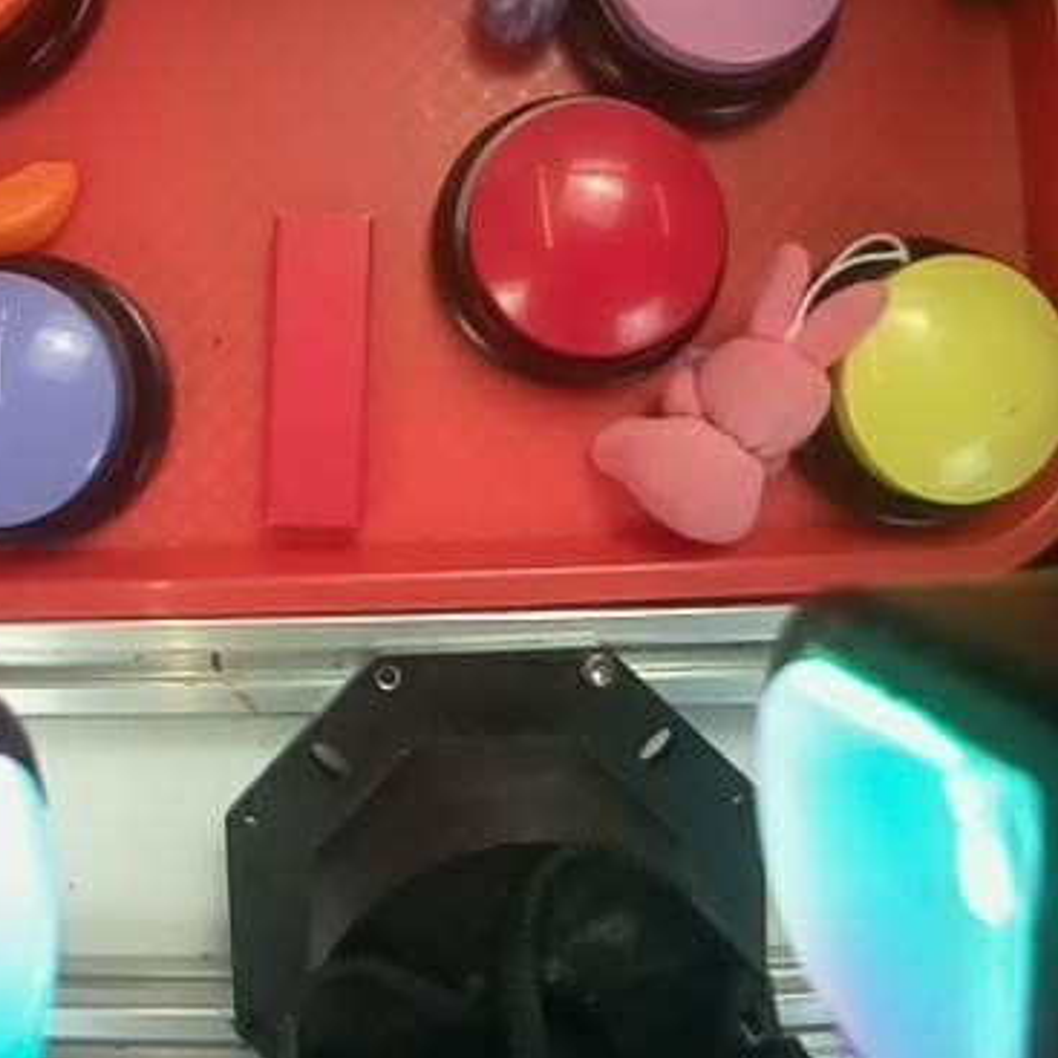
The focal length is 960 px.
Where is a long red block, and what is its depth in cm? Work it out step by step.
Position in the image: (321, 373)
Edge pixels: (312, 527), (323, 213)
Size in the image = √((323 - 312)² + (527 - 213)²) = 314 px
True size ≈ 9.1 cm
Depth = focal length · true size / size in the image = 960 · 9.1 / 314 = 27.8 cm
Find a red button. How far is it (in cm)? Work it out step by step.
Position in the image: (583, 226)
Edge pixels: (582, 96), (582, 387)
Size in the image = 387 - 96 = 291 px
True size ≈ 8.2 cm
Depth = focal length · true size / size in the image = 960 · 8.2 / 291 = 27.1 cm
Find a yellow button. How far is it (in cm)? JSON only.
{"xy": [952, 373], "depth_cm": 26.0}
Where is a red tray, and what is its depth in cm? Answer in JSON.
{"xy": [203, 47], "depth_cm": 29.3}
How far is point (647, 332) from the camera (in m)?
0.26
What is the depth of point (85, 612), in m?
0.28
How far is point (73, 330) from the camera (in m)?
0.26
